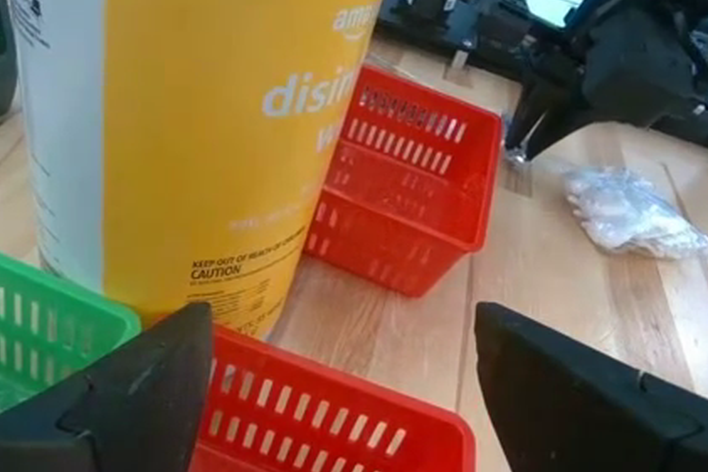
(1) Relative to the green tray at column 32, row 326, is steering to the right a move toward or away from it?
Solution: away from
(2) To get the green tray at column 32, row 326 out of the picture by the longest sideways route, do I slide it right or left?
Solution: right
